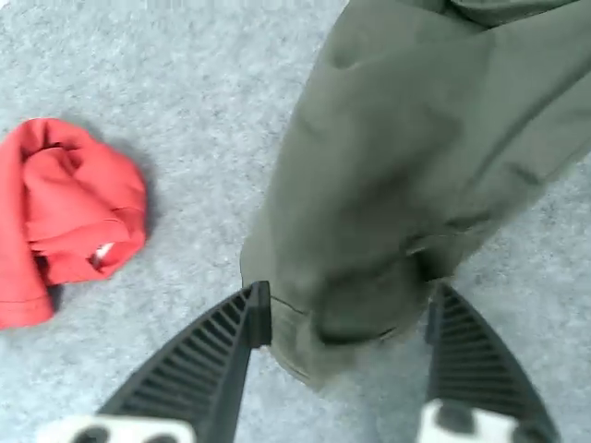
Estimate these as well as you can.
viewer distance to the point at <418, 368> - 262 millimeters.
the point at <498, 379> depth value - 88 millimeters.
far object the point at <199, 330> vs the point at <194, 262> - The point at <194, 262>.
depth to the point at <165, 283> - 307 millimeters.
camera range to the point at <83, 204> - 281 millimeters.
